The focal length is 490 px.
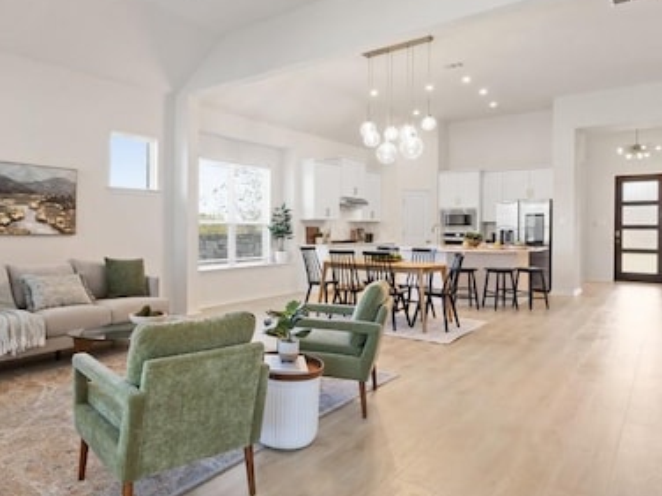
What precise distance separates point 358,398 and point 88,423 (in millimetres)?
2095

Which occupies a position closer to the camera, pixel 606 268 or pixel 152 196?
pixel 152 196

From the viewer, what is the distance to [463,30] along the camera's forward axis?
21.3ft

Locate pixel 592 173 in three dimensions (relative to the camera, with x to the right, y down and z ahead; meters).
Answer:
(5.60, -1.68, 12.21)

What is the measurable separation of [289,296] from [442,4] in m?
5.80

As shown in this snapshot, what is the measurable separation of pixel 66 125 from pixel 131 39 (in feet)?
4.27

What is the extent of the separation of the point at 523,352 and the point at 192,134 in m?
4.87

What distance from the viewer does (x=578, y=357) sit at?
5.28 m

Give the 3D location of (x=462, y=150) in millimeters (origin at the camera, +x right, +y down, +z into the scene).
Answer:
(2844, -2245, 11969)

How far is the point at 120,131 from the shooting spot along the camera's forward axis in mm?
6121

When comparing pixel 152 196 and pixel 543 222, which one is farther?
pixel 543 222

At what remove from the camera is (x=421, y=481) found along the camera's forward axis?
2.67 m

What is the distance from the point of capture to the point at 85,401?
2.32m

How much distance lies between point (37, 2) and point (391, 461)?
5.14 metres

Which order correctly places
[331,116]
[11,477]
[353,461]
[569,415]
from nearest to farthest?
[11,477], [353,461], [569,415], [331,116]

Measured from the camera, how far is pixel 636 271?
39.7 feet

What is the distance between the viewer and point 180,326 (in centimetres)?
203

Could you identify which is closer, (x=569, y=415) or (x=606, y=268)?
(x=569, y=415)

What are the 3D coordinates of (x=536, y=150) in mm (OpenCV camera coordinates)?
(4121, -2060, 11258)

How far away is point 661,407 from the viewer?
13.2 ft

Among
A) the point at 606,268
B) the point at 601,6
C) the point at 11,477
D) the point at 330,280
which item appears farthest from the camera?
the point at 606,268

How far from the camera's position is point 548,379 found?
455 centimetres

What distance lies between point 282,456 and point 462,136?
10.4 m
